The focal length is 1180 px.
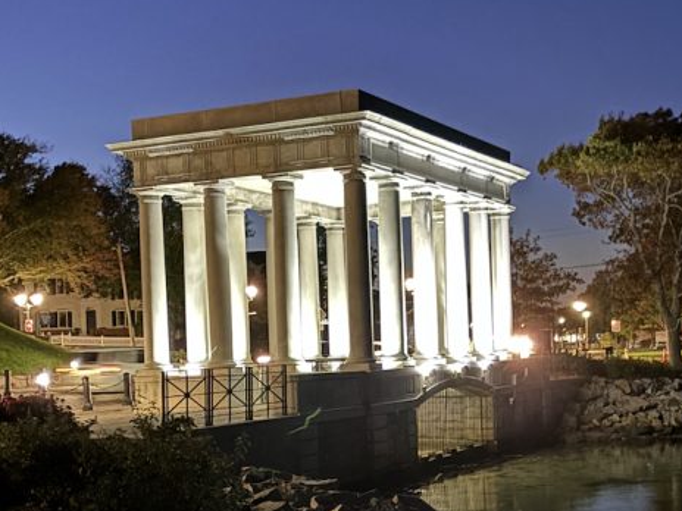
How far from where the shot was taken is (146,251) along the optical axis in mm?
37716

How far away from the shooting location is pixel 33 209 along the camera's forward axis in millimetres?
62203

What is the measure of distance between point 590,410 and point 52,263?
97.5ft

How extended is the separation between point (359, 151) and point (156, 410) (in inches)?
363

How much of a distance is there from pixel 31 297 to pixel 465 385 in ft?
83.8

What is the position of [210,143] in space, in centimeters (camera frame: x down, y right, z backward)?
(-339, -392, -3551)

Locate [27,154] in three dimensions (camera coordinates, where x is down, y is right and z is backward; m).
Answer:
(-5.51, -17.17, -64.62)

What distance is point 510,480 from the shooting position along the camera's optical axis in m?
35.2

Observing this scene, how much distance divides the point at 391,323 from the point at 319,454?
6795 millimetres

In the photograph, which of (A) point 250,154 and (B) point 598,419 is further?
(B) point 598,419

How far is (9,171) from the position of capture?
63646mm

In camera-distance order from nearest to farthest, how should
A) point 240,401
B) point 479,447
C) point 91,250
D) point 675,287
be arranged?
point 240,401 < point 479,447 < point 675,287 < point 91,250

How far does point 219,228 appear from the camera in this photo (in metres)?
36.0

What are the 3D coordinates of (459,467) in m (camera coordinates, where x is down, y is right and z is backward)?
(6.84, 3.81, -38.10)

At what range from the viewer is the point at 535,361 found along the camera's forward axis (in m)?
47.5

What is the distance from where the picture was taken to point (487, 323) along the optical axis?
45.2 m

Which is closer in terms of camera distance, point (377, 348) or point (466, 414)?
point (466, 414)

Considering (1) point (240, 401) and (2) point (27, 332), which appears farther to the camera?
(2) point (27, 332)

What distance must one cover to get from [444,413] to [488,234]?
707 cm

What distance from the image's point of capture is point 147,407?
3113cm

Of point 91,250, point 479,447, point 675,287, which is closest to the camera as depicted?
point 479,447

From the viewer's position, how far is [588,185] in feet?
168

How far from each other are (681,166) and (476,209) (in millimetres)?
10524
